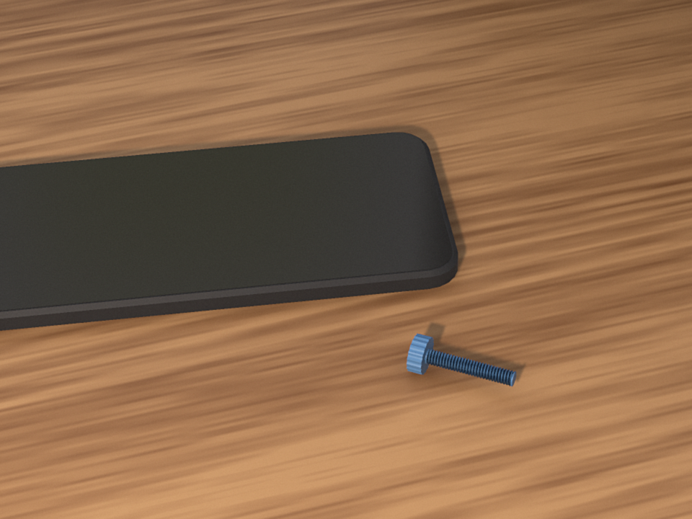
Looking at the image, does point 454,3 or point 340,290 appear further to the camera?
point 454,3

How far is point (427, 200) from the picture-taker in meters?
0.609

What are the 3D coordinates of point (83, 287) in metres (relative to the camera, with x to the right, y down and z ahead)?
(-0.084, 0.009, 0.577)

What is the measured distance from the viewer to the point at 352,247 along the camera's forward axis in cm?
59.1

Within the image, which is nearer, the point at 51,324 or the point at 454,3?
the point at 51,324

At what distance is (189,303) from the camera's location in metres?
0.575

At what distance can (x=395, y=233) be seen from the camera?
1.955 feet

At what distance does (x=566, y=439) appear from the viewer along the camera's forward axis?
1.760 ft

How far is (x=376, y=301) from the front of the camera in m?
0.583

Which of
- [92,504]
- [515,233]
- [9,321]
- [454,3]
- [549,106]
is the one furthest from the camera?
[454,3]

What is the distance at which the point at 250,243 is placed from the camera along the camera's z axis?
1.945 ft

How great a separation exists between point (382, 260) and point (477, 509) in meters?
0.103

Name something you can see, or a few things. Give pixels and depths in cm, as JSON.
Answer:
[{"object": "bolt", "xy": [428, 356], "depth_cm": 55.3}]

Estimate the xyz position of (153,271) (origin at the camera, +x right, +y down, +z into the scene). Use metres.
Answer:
(-0.062, 0.004, 0.583)

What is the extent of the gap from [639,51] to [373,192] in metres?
0.139

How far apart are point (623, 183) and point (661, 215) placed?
21 millimetres

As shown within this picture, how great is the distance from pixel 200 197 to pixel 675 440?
0.181 meters

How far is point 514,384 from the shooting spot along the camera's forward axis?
1.817 ft
